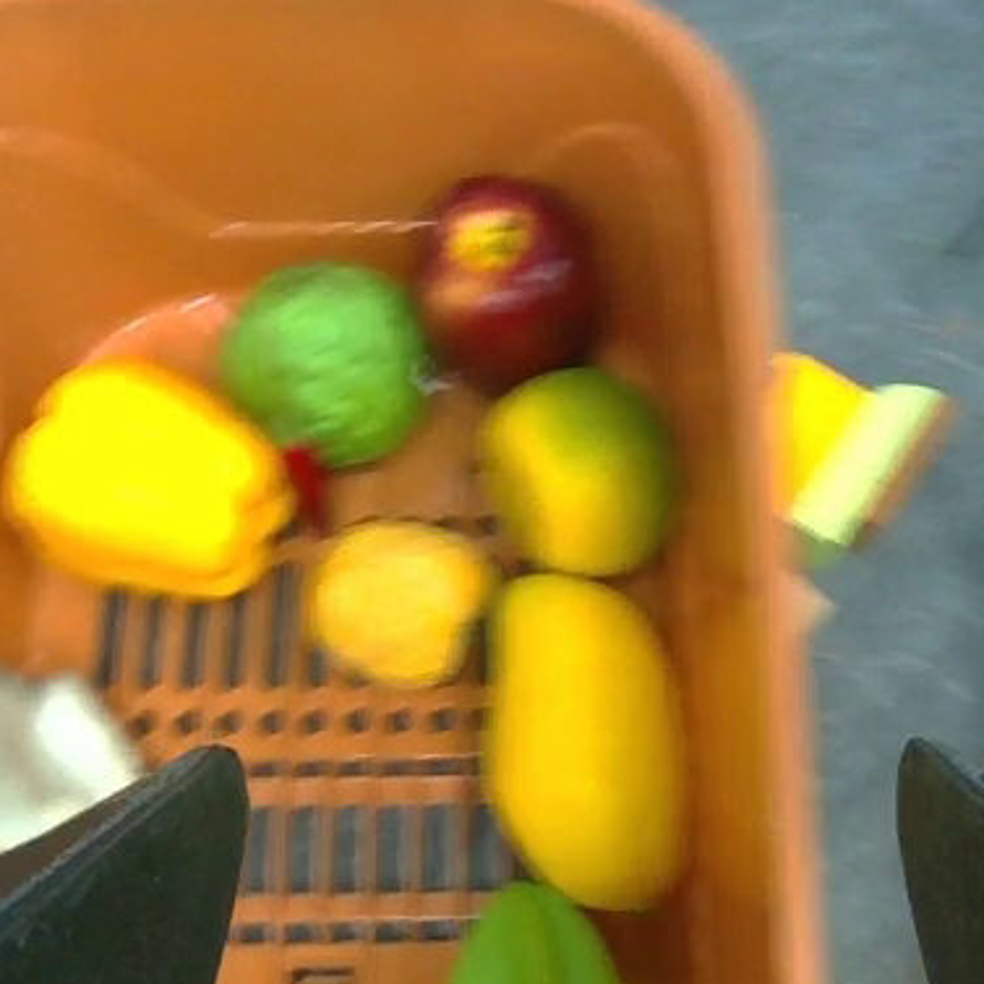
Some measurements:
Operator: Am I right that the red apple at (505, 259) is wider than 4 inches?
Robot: no
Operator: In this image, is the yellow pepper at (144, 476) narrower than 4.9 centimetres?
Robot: no
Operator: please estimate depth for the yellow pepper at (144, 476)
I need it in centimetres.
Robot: Maybe 37.4 centimetres.
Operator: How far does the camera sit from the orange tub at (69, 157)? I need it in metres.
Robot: The camera is 0.382 metres from the orange tub at (69, 157).
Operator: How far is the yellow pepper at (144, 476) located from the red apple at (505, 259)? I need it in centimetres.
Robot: About 13.9 centimetres, straight-line.
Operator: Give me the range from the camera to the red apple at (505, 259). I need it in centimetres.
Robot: 37.2 centimetres, roughly.
